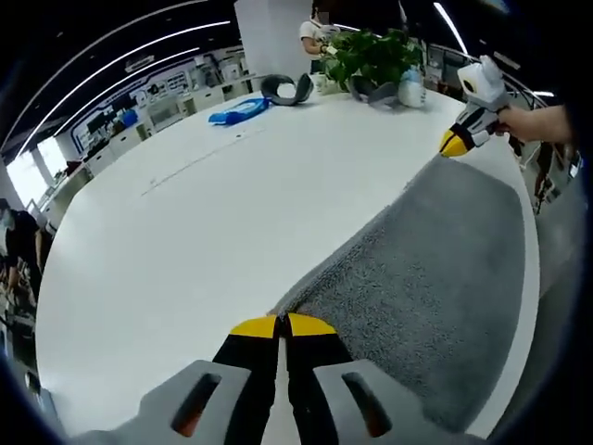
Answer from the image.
From the viewpoint of this photo, pixel 398,150 is 0.27 m away.
From the viewpoint of this photo, pixel 241,279 is 0.15 m away.
From the viewpoint of this photo, pixel 132,247 is 0.20 m away.
From the viewpoint of this photo, pixel 160,339 is 0.12 m away.
From the viewpoint of this photo, pixel 445,269 is 0.12 m away.
From the viewpoint of this photo, pixel 444,251 is 0.13 m away.
